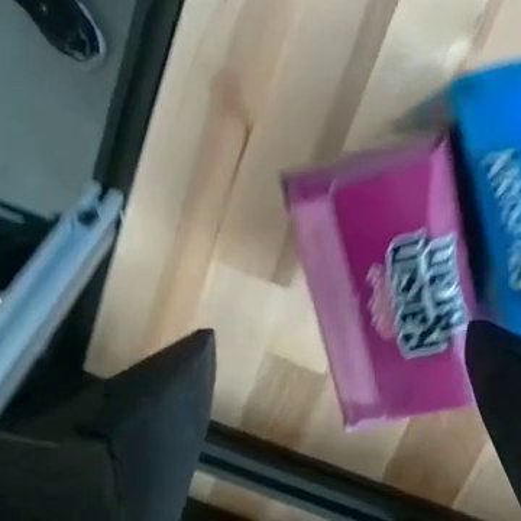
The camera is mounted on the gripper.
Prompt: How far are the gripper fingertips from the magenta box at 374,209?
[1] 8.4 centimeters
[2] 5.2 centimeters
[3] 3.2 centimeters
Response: 3

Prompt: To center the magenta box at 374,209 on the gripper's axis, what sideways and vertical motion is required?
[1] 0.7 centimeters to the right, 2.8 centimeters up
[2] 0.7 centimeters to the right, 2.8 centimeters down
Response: 1

